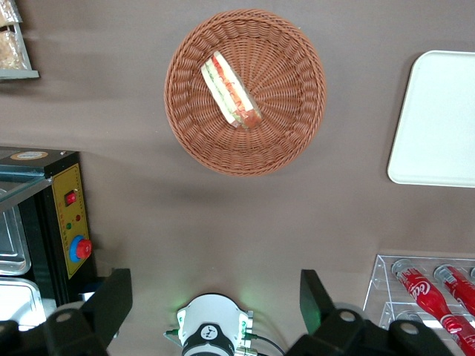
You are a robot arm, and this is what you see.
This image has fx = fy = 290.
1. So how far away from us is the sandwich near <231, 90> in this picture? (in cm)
47.0
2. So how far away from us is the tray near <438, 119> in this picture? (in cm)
58.2
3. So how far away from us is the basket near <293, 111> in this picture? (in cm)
56.9
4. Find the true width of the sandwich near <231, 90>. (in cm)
5.4
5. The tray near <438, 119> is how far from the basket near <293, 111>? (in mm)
298
